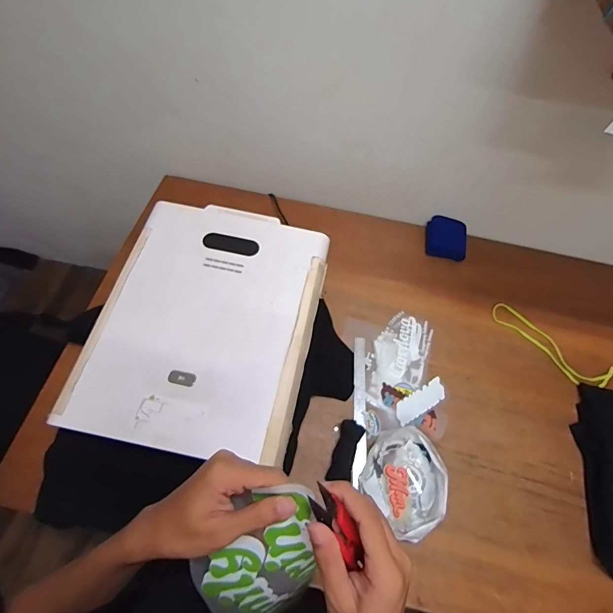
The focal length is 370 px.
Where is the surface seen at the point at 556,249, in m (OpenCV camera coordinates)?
(0.765, -0.175, 1.132)

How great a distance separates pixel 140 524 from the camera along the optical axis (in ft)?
1.018

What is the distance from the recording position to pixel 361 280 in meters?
0.988

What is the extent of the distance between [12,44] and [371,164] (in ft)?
3.227

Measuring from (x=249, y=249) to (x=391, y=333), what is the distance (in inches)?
15.96

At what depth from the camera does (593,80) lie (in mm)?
762

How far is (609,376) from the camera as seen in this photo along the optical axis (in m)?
0.898

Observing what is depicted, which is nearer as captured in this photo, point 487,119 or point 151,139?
point 487,119

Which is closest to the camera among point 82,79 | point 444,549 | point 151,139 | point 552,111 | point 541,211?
point 444,549

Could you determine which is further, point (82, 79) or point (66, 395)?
point (82, 79)

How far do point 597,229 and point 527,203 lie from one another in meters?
0.228

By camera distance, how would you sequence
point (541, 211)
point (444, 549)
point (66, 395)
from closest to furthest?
point (66, 395) < point (444, 549) < point (541, 211)

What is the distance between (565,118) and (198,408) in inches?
39.26

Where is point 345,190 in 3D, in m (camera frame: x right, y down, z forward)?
(0.114, -0.338, 1.077)

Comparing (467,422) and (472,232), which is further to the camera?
(472,232)

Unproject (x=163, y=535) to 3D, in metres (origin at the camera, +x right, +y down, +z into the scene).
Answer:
(-0.109, 0.173, 0.280)

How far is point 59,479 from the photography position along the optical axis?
2.209ft

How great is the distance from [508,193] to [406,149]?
326mm

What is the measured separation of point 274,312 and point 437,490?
47.9 centimetres

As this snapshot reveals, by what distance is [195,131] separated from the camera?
1016 millimetres

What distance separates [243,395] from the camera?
66.0cm

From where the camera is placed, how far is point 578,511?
762mm

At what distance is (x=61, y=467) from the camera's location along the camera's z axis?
2.233 ft
